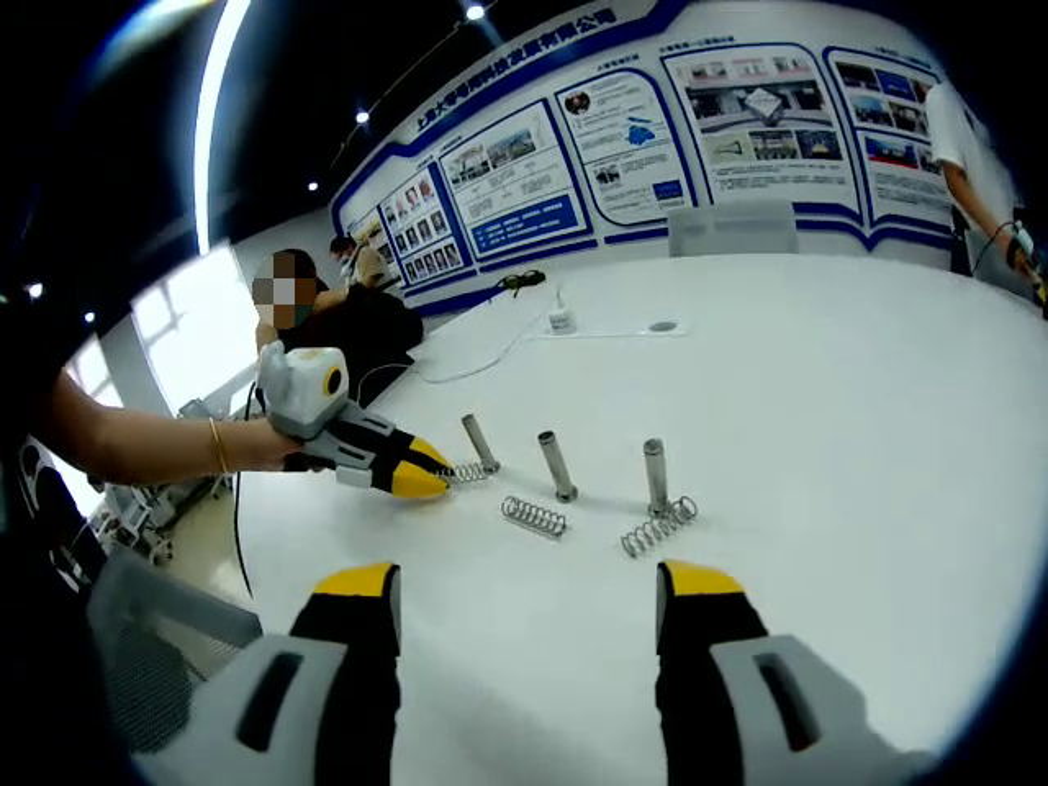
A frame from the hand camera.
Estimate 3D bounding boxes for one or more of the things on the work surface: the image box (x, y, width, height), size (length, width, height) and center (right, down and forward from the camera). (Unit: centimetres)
metal pin: [644, 439, 27, 77]; [1.4, 0.8, 5.6]; [8.1, 5.5, 19.6] cm

